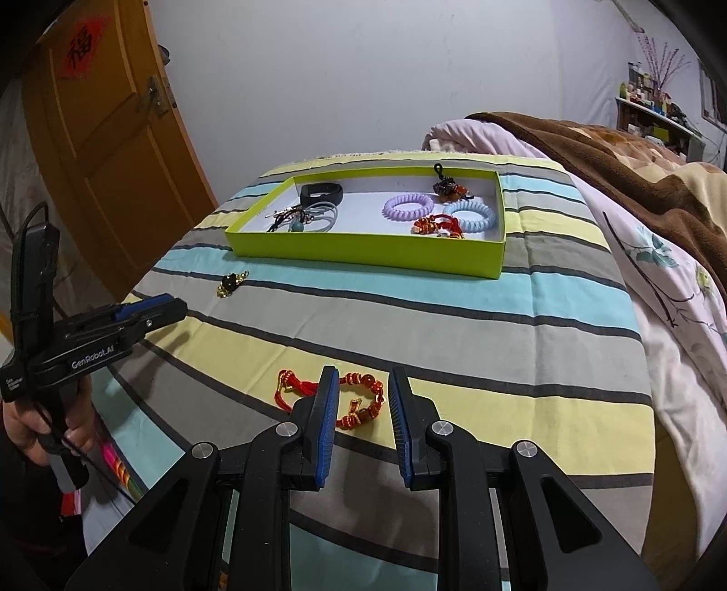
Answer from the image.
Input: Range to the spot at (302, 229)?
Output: Approximately 283 millimetres
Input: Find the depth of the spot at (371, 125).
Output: Approximately 1149 millimetres
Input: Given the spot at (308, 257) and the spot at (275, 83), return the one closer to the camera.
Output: The spot at (308, 257)
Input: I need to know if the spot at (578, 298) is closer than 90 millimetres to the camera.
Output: No
